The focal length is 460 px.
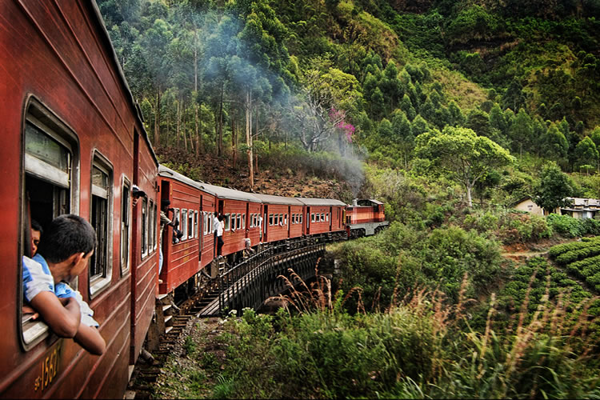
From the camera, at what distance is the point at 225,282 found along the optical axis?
588 inches

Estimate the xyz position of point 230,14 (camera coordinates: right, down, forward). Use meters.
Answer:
(-5.76, -15.29, 37.78)

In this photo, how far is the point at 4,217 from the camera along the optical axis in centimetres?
140

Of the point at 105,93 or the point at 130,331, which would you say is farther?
the point at 130,331

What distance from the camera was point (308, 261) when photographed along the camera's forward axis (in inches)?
965

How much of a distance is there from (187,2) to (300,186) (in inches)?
750

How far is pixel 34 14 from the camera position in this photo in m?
1.63

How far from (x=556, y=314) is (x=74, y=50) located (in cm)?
394

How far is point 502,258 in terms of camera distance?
2945 cm

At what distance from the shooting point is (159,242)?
297 inches

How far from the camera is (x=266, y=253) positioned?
2028 centimetres

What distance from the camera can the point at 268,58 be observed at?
123 ft

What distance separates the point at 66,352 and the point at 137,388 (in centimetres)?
366

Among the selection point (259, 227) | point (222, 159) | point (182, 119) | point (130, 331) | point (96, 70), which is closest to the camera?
point (96, 70)

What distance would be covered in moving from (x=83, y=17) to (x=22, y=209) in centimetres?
130

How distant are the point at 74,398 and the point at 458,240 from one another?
29302 millimetres

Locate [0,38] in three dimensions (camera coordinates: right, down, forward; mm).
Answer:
(-883, -477, 1354)

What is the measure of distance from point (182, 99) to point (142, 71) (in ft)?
15.1

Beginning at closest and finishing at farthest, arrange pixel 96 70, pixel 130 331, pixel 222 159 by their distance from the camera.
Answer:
pixel 96 70 → pixel 130 331 → pixel 222 159

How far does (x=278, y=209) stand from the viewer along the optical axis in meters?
23.5

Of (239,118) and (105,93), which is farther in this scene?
(239,118)

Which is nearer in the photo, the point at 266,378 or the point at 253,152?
the point at 266,378

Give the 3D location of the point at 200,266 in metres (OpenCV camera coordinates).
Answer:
(-2.74, 1.81, 12.62)
